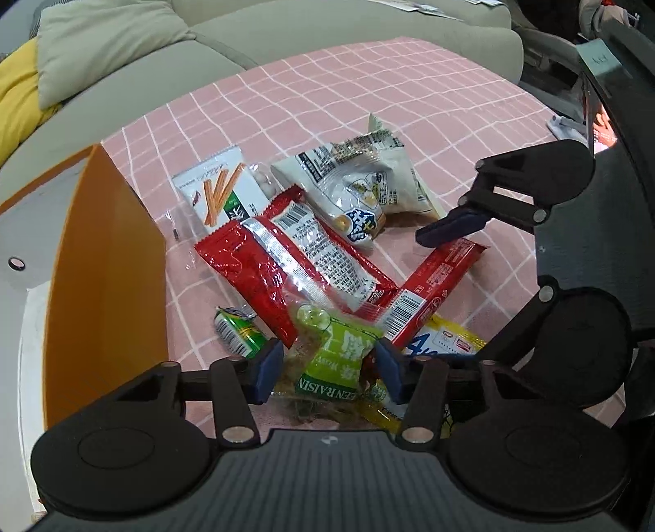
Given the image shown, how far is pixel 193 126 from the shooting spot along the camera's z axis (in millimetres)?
323

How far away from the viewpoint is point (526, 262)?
8.60 inches

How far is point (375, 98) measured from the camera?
1.098ft

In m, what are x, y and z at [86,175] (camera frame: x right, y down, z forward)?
(-0.142, -0.058, 0.129)

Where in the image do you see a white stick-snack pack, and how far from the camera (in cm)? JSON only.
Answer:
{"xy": [221, 192], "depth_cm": 22.3}

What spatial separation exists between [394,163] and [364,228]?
0.053 m

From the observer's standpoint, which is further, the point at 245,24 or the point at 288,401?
the point at 245,24

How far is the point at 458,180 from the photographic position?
26.3 centimetres

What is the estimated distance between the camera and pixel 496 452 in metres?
0.049

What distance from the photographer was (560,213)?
0.352 feet

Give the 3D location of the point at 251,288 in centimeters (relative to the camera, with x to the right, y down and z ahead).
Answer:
(-4.8, 0.9, 18.6)

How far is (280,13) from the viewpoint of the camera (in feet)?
1.922

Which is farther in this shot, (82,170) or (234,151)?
(234,151)

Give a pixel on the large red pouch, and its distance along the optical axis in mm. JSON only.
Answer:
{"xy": [286, 262], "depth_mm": 188}

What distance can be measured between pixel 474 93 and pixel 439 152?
18.4 cm

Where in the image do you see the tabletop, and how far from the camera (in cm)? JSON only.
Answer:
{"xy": [409, 107], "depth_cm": 32.2}

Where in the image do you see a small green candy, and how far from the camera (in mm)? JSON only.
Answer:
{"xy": [237, 332], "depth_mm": 181}

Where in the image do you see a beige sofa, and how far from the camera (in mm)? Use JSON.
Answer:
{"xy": [327, 29], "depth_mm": 496}

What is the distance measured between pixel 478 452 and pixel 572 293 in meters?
0.084

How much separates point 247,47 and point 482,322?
62.7cm

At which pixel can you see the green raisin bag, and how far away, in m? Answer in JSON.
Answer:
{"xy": [339, 364], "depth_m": 0.142}

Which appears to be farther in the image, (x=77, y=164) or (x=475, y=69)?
(x=475, y=69)

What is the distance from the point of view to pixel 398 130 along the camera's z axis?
0.298 meters
